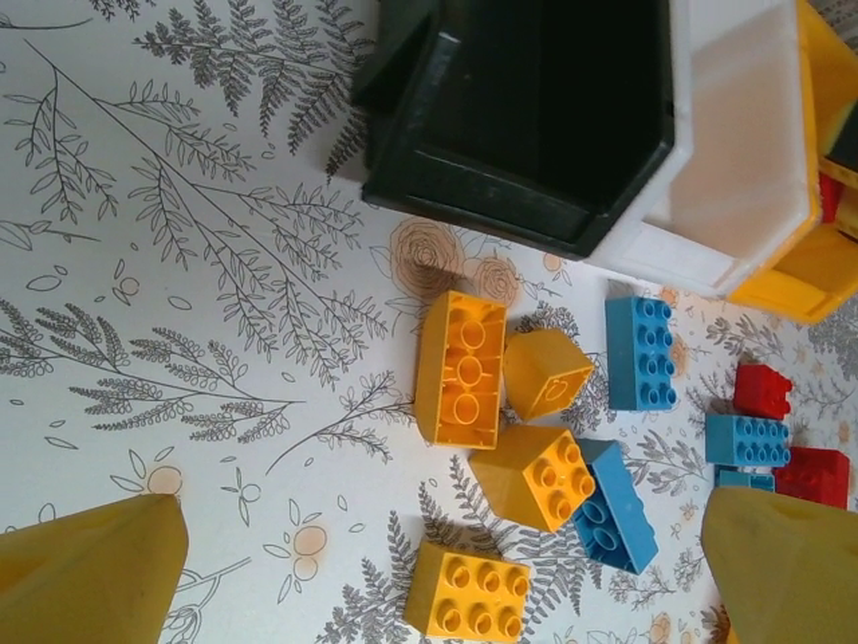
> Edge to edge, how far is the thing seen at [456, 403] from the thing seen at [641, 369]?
Roughly 9.3 cm
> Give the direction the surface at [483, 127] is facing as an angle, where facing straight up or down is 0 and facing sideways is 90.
Roughly 4 deg
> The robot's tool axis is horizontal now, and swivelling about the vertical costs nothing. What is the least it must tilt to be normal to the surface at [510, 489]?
Roughly 0 deg
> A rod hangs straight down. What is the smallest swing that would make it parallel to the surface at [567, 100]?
Roughly 10 deg
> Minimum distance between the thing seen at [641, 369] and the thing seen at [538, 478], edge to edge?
Roughly 6.9 cm
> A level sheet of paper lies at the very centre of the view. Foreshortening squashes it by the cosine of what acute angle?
Roughly 32 deg
